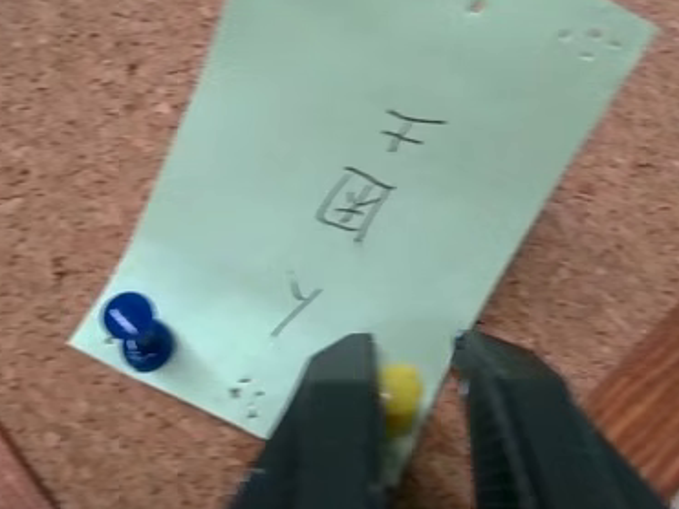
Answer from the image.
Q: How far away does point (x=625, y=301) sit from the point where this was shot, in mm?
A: 119
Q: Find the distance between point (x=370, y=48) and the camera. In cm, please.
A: 9.9
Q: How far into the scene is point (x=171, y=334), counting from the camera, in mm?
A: 105
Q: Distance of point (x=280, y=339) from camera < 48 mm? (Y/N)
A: N
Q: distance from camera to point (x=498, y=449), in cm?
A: 7.7
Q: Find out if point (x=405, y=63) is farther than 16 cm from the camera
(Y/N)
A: N
